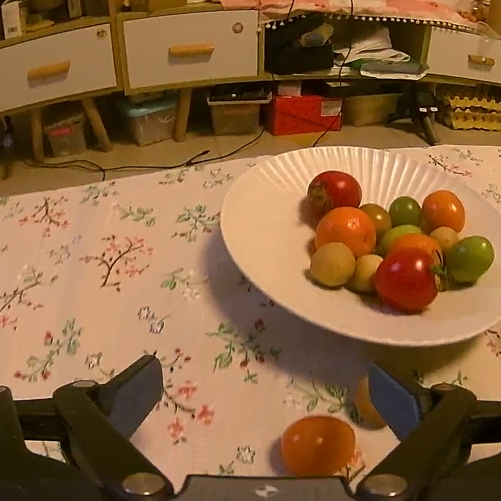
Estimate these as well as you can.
The green tomato at 469,259, compared to the tan round fruit at 331,267, appears on the right side in the image.
Measured against the plate at 267,235, the green tomato at 469,259 falls to the right in the image.
